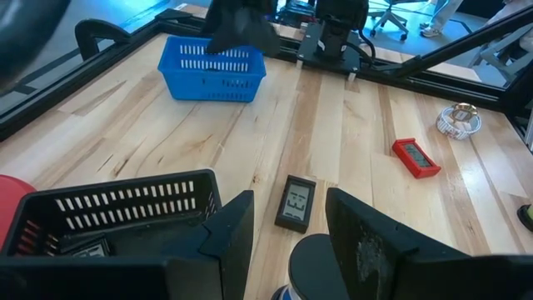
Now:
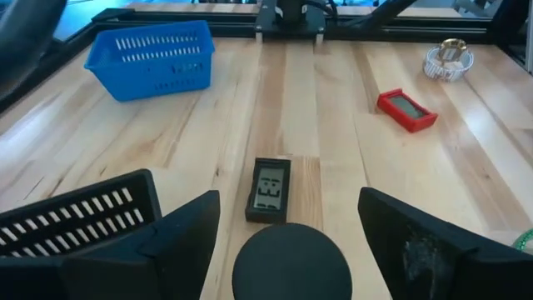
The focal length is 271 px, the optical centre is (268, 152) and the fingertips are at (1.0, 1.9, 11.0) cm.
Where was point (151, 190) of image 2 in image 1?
[215, 189]
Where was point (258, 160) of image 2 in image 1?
[290, 177]
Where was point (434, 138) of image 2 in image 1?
[434, 187]
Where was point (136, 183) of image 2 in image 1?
[200, 179]
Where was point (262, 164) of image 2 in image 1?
[292, 181]
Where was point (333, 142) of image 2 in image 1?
[351, 174]
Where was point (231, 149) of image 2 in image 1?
[266, 162]
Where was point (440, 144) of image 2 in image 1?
[439, 193]
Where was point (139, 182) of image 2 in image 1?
[203, 178]
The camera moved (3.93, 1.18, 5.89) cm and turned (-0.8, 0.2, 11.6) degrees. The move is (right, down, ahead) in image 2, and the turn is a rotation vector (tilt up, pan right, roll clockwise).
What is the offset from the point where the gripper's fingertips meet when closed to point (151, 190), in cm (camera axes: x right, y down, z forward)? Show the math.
Same point in image 1: (215, 189)
Lens distortion: small
Corrected for the turn = (215, 189) rotated by (0.8, -0.2, -11.6) degrees = (222, 195)
Shift in x = 222 − 151 = 71 px
Pixels from centre = 222 − 268 = -46 px
Depth = (focal length × move right − pixels from centre × move ahead) ÷ shift = (271 × 3.93 − (-46) × 5.89) ÷ 71 = (1065.03 − (-270.94)) ÷ 71 = 1335.97 ÷ 71 = 18.8 cm
Right of the camera = (x − centre x) × depth ÷ focal length = (151 − 268) × 18.8 ÷ 271 = -8.1 cm
Down from the camera = (y − centre y) × depth ÷ focal length = (190 − 152) × 18.8 ÷ 271 = 2.6 cm
Offset = (right, down, depth) − fingertips = (-8.1, 2.6, 18.8) − (1.0, 1.9, 11.0) = (-9.1, 0.7, 7.8) cm
Would closing now pinch that exact spot? no
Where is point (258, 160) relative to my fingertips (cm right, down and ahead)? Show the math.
Same point in image 1: (290, 177)
Lens distortion: small
Corrected for the turn = (290, 177) rotated by (0.8, -0.2, -11.6) degrees = (293, 168)
Shift in x = 293 − 258 = 35 px
Pixels from centre = 293 − 268 = 25 px
Depth = (focal length × move right − pixels from centre × move ahead) ÷ shift = (271 × 3.93 − 25 × 5.89) ÷ 35 = (1065.03 − 147.25) ÷ 35 = 917.78 ÷ 35 = 26.2 cm
Right of the camera = (x − centre x) × depth ÷ focal length = (258 − 268) × 26.2 ÷ 271 = -1.0 cm
Down from the camera = (y − centre y) × depth ÷ focal length = (160 − 152) × 26.2 ÷ 271 = 0.8 cm
Offset = (right, down, depth) − fingertips = (-1.0, 0.8, 26.2) − (1.0, 1.9, 11.0) = (-2.0, -1.1, 15.2) cm
Would closing now pinch that exact spot? no
